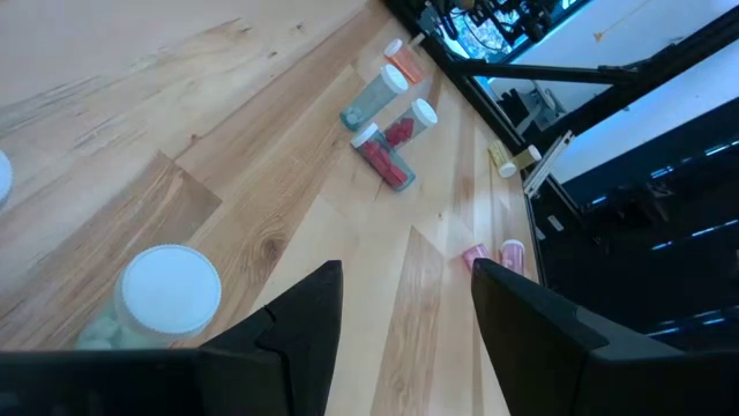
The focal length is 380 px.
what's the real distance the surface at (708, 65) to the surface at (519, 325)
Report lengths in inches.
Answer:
32.2in
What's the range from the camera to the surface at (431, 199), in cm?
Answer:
38.8cm
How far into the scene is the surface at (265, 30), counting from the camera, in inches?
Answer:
12.5in
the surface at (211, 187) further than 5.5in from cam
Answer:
Yes
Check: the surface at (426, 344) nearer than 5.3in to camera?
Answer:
No
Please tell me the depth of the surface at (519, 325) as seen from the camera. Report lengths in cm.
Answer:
7.8cm
